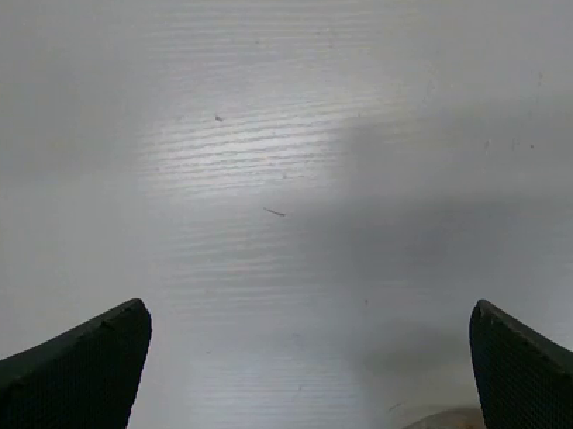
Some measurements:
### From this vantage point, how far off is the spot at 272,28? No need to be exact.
29 centimeters

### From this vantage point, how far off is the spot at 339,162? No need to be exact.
29 centimeters

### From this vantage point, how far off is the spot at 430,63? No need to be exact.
28 centimeters

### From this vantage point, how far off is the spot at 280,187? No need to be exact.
30 centimeters

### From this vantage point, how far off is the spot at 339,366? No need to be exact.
30 centimeters

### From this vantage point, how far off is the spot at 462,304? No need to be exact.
29 centimeters

